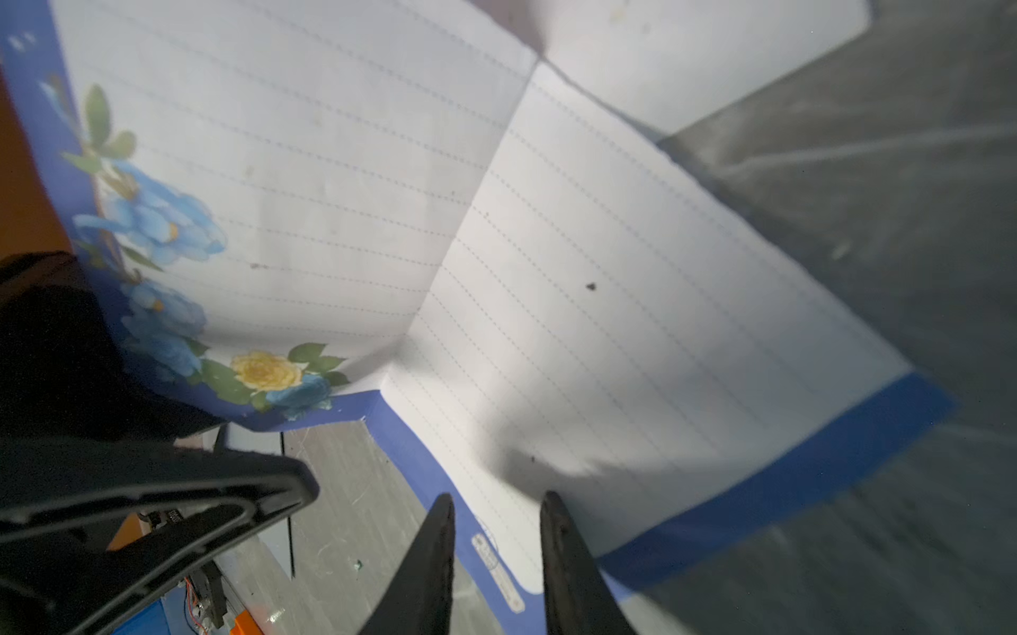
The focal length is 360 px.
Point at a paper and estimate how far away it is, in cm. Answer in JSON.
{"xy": [372, 228], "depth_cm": 8.1}
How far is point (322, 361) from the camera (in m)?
0.104
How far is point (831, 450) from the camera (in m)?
0.061
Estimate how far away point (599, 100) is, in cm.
6.8
